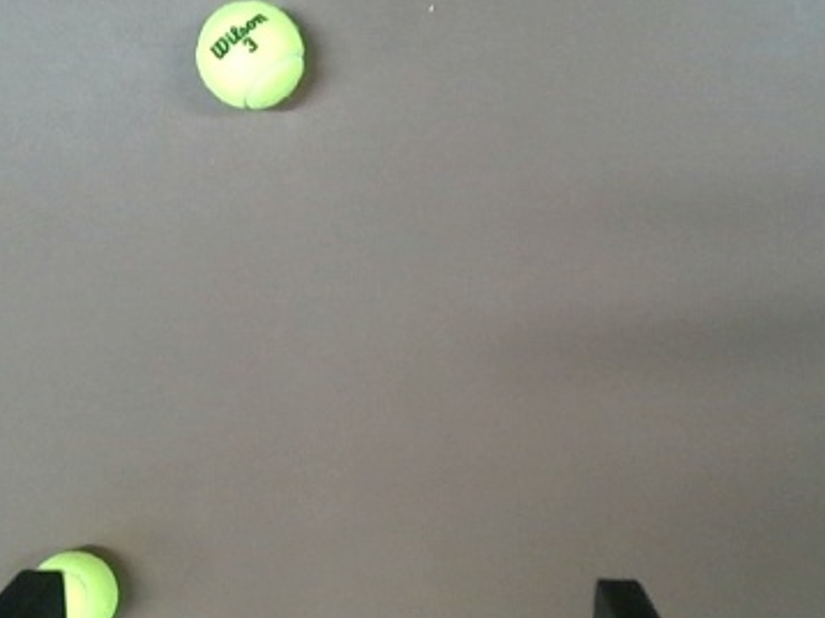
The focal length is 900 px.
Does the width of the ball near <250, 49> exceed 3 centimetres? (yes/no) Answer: Yes
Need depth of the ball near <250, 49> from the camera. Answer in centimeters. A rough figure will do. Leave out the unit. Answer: 56
